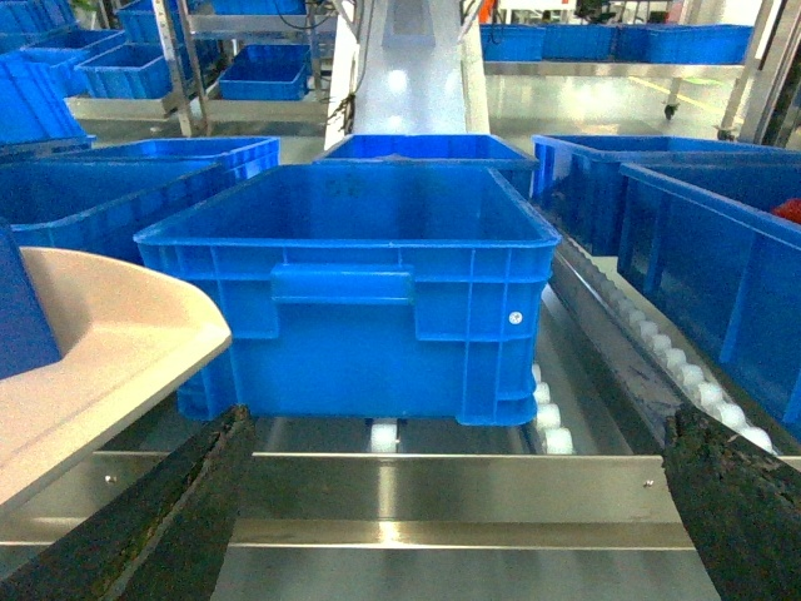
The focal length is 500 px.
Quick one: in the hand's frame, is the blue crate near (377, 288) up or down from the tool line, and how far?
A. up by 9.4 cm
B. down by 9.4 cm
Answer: B
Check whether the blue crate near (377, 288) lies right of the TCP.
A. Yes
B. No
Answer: B
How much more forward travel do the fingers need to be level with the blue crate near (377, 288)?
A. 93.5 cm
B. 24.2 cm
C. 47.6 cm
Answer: B
